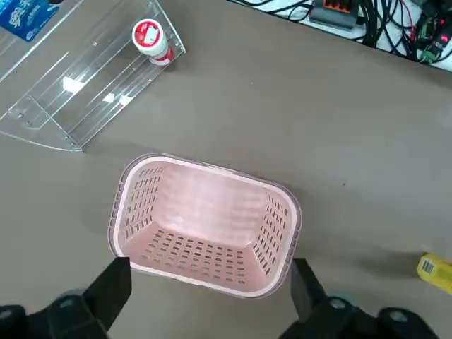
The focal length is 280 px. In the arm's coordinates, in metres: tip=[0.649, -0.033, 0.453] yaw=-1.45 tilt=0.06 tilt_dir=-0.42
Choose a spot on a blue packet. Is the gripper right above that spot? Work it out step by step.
Blue packet: pixel (24, 18)
Where the gripper would land: (220, 181)
Error right in the image: about -0.249 m
Error up in the image: about 0.236 m
Image right, in the arm's axes = (cos(yaw), sin(yaw)) = (cos(-1.45), sin(-1.45)) = (0.121, -0.993)
Image up, in the arm's axes = (-sin(yaw), cos(yaw)) = (0.993, 0.121)
Move = error right * image right + error up * image up = -0.249 * (0.121, -0.993) + 0.236 * (0.993, 0.121) = (0.204, 0.276) m
Goal = tip + move = (0.649, -0.033) + (0.204, 0.276) = (0.853, 0.243) m
Distance to move = sqrt(0.204^2 + 0.276^2) = 0.343 m
Lined up (within 0.02 m)? 0.343 >= 0.02, so no
